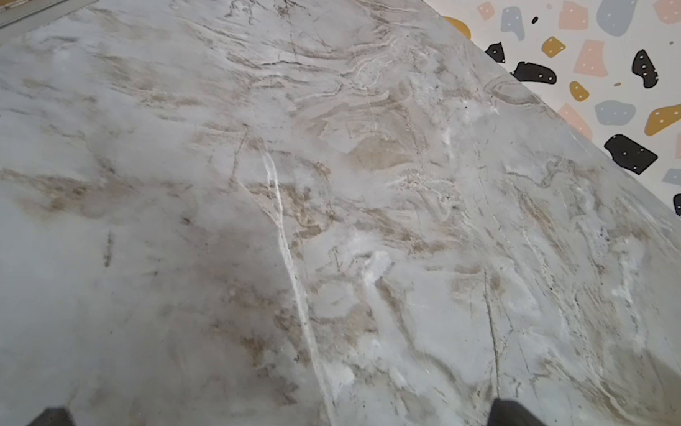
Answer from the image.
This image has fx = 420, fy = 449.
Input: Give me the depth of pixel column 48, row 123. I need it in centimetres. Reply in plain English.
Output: I'd say 20 centimeters.
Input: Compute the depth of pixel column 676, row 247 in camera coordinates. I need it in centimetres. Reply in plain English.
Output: Its depth is about 50 centimeters.
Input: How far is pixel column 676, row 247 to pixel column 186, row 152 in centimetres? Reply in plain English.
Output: Looks like 52 centimeters.
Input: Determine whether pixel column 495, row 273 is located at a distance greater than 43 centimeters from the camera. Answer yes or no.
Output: No
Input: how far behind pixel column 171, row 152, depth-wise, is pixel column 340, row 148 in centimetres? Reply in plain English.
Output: 7 centimeters.
